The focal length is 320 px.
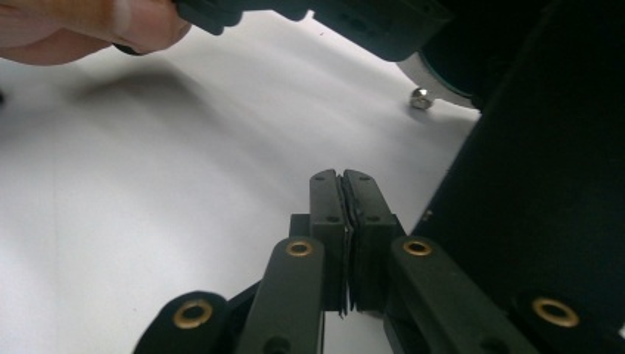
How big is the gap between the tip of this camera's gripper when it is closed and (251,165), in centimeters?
5.3

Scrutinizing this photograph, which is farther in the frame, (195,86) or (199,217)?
(195,86)

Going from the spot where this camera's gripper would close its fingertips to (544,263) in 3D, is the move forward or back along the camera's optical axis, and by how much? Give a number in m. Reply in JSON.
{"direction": "back", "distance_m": 0.034}

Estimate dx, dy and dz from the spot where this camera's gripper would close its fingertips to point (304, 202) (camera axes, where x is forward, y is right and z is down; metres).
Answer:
(0.024, -0.012, 0.005)

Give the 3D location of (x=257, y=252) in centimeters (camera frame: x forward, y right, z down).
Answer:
(12.4, -2.1, 2.9)

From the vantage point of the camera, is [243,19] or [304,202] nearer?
[304,202]

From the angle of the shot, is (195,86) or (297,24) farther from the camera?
(297,24)

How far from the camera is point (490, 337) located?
0.144 ft

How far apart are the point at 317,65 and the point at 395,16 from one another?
3.76 inches

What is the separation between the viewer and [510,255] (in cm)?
7.9

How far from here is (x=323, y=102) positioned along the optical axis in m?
0.173

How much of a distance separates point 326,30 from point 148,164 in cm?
14.2

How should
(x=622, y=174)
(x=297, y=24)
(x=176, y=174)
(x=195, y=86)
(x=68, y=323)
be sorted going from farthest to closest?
(x=297, y=24), (x=195, y=86), (x=176, y=174), (x=68, y=323), (x=622, y=174)

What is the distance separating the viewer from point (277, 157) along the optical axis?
151 mm

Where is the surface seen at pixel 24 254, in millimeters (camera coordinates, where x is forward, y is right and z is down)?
(123, -111, 30)

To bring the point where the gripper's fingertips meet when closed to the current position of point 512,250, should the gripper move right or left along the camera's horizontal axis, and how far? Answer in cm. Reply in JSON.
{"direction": "right", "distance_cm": 4.1}

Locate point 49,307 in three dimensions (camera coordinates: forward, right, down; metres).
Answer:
(0.112, -0.092, 0.046)

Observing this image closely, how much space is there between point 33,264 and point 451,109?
0.199 meters

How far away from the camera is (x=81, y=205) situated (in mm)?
135

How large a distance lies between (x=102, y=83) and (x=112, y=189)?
0.079 meters

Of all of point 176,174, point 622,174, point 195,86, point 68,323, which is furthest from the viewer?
point 195,86

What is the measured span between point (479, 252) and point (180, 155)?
13.0cm

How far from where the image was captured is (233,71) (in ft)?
0.617

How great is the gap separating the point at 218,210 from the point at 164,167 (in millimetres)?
37

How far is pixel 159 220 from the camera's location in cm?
13.2

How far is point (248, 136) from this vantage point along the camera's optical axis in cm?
15.9

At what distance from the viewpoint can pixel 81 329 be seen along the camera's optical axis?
0.108 meters
